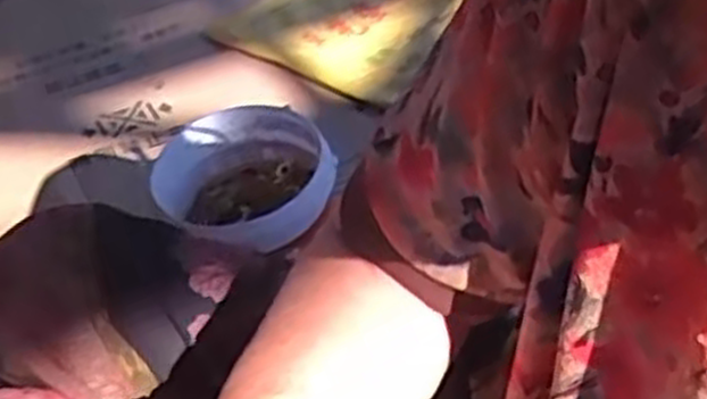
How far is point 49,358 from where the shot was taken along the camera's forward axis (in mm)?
445

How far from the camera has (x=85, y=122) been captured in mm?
1516

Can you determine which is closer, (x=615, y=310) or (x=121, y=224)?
(x=615, y=310)

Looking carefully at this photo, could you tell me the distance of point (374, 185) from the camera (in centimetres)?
35.8

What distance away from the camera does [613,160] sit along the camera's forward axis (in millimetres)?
257

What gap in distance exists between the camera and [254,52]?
1639 millimetres

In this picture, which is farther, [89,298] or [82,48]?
[82,48]

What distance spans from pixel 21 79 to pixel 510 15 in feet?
4.888

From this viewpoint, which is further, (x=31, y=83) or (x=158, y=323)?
(x=31, y=83)

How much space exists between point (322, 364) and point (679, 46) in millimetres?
168

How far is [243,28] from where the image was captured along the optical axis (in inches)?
65.28

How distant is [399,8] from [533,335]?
4.891ft

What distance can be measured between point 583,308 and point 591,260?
1.7 centimetres

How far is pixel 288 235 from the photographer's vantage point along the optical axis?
1.007m

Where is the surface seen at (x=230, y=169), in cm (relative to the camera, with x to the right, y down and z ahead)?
(-15.9, -3.8, 116.3)

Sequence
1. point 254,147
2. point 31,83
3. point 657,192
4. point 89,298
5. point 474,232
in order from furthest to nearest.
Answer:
point 31,83 > point 254,147 > point 89,298 > point 474,232 > point 657,192

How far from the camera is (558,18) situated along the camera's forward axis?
26.3 cm

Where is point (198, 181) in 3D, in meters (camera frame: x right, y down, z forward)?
(-0.196, -0.023, 1.143)

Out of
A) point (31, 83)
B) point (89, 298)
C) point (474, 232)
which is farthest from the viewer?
point (31, 83)

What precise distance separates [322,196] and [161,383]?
0.595 meters

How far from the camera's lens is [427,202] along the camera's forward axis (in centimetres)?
33.2

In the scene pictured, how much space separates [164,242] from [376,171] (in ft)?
0.551

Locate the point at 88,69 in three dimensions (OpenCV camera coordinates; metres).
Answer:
(-0.486, -0.238, 1.646)
